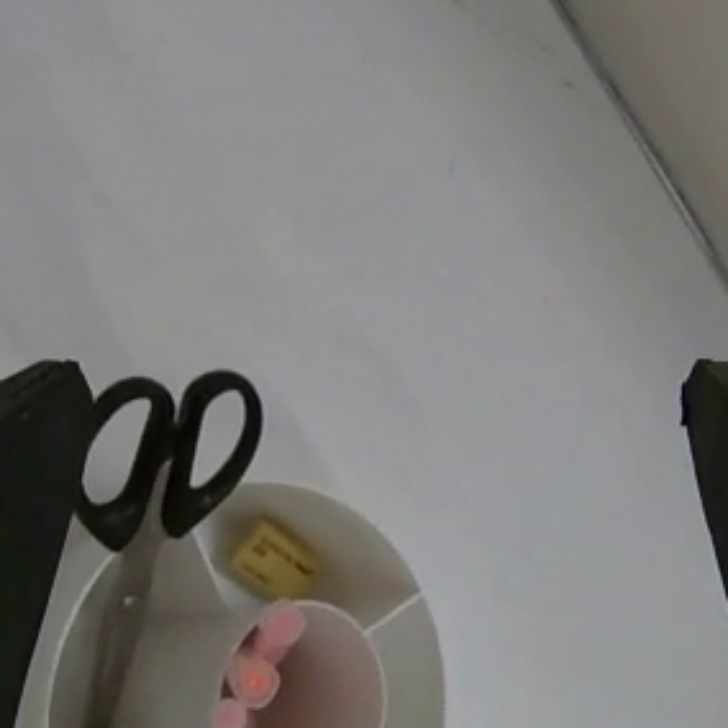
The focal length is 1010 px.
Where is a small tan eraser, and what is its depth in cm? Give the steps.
Location: (273, 549)
Endpoints: (245, 539), (312, 591)
Apparent size = √((312 - 245)² + (591 - 539)²) = 85 px
Real size ≈ 3.5 cm
Distance from the camera = focal length × real size / apparent size = 1010 × 3.5 / 85 = 41.6 cm
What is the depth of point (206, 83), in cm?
50.5
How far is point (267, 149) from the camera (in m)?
0.515
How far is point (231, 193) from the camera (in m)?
0.495
